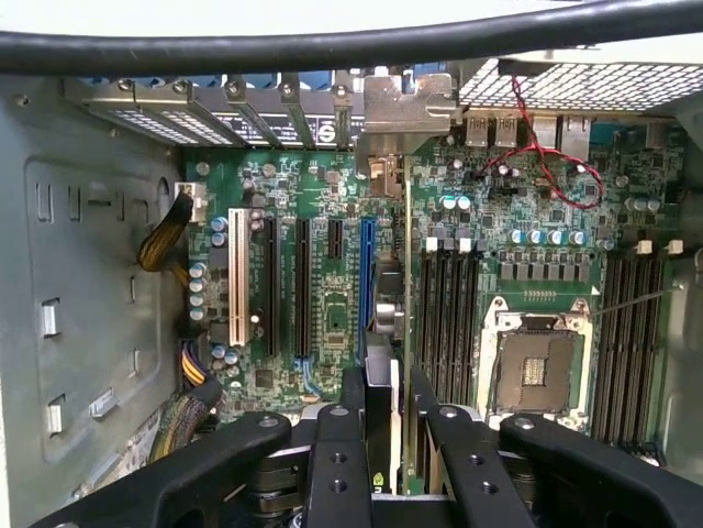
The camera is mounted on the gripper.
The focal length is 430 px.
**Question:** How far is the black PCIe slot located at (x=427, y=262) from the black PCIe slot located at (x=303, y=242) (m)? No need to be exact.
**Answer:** 0.08

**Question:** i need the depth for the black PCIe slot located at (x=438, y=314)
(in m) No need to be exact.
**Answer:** 0.28

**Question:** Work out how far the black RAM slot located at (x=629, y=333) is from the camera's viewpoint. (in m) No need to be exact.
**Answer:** 0.29

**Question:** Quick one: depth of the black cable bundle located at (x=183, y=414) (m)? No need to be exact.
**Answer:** 0.21

